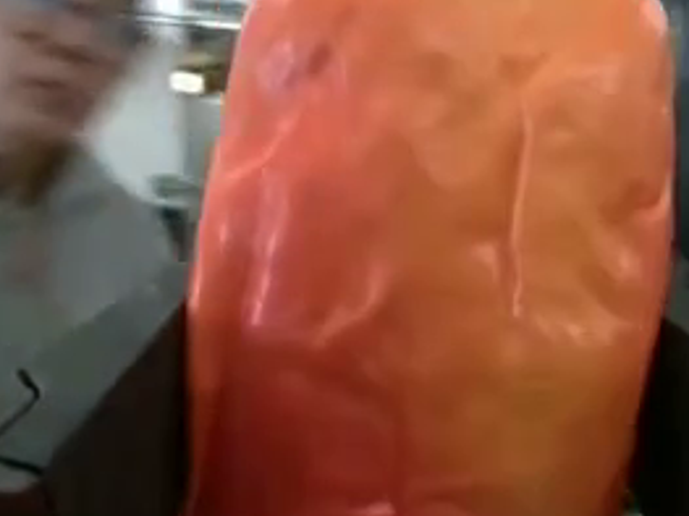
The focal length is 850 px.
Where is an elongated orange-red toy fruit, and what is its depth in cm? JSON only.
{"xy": [428, 273], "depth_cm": 8.2}
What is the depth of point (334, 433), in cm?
8.2
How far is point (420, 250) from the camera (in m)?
0.082
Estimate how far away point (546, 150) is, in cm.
8.3
